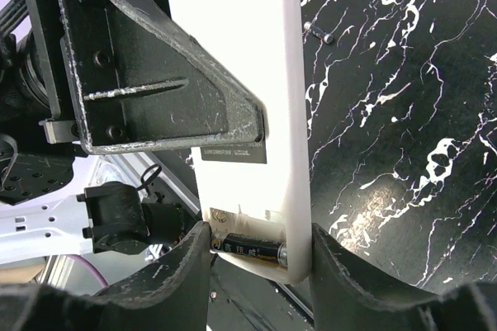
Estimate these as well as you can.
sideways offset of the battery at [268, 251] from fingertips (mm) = right: 2
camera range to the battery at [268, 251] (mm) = 125
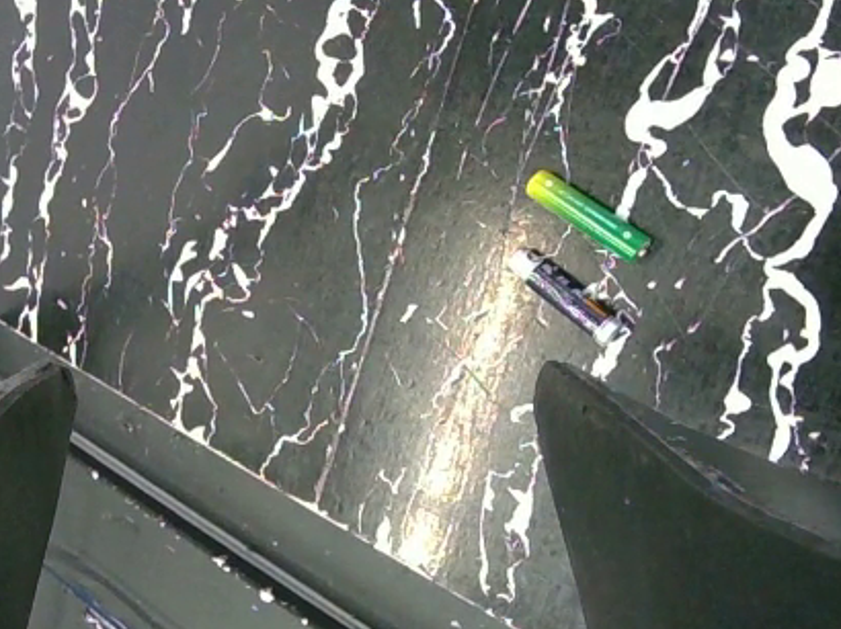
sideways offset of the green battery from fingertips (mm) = right: 89
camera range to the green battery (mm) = 261
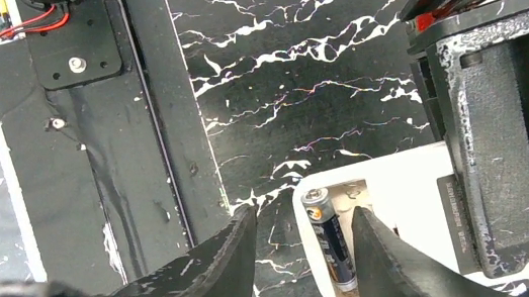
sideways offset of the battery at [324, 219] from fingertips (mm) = right: 6
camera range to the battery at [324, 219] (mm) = 138
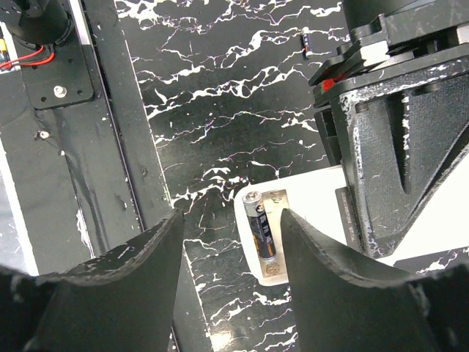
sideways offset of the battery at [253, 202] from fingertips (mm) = right: 10
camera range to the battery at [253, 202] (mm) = 142
